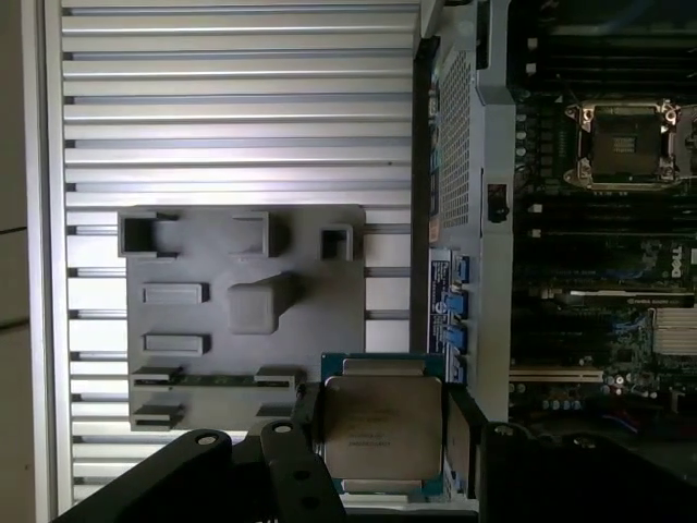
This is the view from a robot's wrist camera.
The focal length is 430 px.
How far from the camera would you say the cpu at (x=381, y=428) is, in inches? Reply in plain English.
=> The photo places the cpu at (x=381, y=428) at a depth of 6.1 inches.
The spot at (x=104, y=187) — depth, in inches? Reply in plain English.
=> The spot at (x=104, y=187) lies at roughly 15.6 inches from the camera.
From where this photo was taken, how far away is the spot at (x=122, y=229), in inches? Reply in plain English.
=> From the viewpoint of this photo, the spot at (x=122, y=229) is 14.0 inches away.
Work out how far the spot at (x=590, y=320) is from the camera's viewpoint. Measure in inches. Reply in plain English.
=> The spot at (x=590, y=320) sits 14.7 inches from the camera.
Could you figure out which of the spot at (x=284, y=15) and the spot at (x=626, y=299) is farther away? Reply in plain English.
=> Between the spot at (x=284, y=15) and the spot at (x=626, y=299), the greater distance from the camera belongs to the spot at (x=284, y=15).
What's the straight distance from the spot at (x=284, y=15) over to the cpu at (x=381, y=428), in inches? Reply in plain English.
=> The 3D distance between the spot at (x=284, y=15) and the cpu at (x=381, y=428) comes to 14.8 inches.
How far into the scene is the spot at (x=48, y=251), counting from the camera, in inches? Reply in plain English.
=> The z-distance from the camera to the spot at (x=48, y=251) is 15.9 inches.
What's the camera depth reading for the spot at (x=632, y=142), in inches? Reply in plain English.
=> The depth at the spot at (x=632, y=142) is 14.4 inches.
